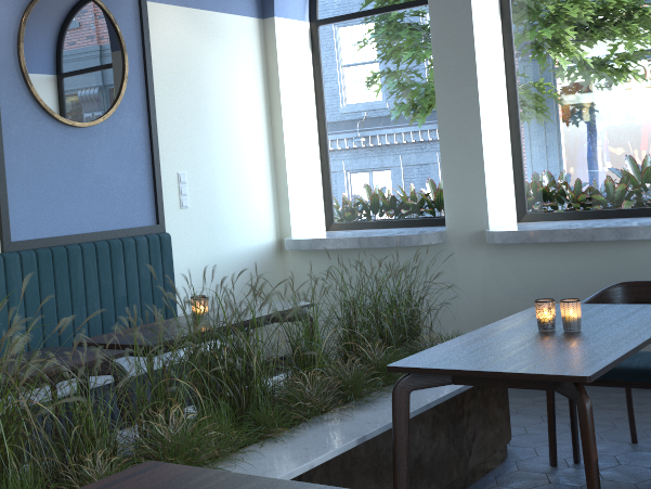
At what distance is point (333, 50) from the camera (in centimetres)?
754

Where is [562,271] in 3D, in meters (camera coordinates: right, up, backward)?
(1.50, -0.17, -6.19)

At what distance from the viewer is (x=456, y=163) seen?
6.52m

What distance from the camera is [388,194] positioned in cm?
740

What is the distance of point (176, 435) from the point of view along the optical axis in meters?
3.22

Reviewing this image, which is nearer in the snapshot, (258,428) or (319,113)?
(258,428)

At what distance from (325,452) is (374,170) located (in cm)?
432

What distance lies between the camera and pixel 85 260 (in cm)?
563

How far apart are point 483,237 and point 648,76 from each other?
1482 mm

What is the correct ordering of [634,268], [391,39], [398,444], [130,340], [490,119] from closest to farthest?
1. [398,444]
2. [130,340]
3. [634,268]
4. [490,119]
5. [391,39]

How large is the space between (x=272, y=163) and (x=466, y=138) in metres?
1.61

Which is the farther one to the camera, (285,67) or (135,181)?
(285,67)

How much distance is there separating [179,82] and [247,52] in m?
0.83

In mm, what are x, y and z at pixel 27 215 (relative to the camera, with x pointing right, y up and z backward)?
(-1689, 165, -5376)

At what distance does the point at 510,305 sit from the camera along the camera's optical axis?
21.0ft

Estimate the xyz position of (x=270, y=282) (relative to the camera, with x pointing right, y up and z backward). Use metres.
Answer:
(-0.42, -0.28, -7.26)

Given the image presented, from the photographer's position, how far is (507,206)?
670 cm

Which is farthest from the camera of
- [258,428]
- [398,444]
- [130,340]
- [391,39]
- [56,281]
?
[391,39]

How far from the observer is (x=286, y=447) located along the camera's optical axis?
11.3 ft

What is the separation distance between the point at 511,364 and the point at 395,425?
0.45 m

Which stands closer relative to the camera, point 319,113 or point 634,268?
point 634,268

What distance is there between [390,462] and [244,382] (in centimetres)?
65

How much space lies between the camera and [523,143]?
266 inches
